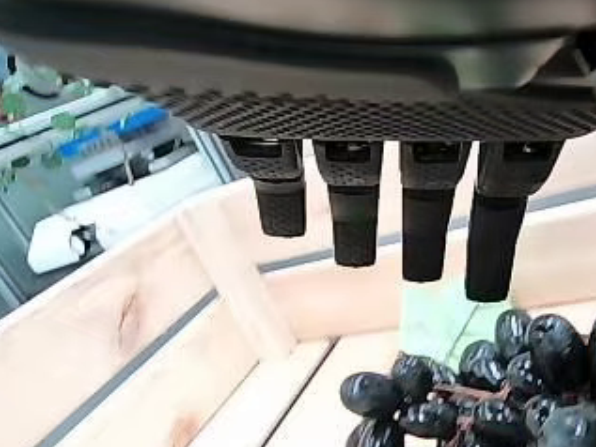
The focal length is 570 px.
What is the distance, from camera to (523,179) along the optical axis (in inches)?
4.90

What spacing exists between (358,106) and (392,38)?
0.55 inches

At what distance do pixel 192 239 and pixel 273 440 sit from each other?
0.507 feet

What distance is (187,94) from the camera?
0.071m

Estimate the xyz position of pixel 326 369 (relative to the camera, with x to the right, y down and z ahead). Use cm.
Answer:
(1.8, 9.2, 35.5)

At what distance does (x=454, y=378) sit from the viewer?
22.7cm

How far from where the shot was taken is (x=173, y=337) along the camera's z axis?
1.217 ft

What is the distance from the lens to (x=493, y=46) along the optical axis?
5.7cm

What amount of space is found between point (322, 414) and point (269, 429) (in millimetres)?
34

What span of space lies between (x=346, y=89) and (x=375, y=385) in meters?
0.175

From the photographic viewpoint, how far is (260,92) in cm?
6.9

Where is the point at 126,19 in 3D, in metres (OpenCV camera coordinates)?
(-0.016, -0.019, 0.061)

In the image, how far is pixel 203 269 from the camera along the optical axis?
1.335ft

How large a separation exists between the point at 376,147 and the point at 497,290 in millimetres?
60

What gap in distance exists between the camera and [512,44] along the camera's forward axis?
56 millimetres

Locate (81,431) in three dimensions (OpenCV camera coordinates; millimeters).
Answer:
(-116, 112, 313)

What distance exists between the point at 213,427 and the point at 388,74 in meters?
0.330

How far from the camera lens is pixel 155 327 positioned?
366 millimetres

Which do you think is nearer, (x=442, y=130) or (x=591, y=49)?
(x=591, y=49)
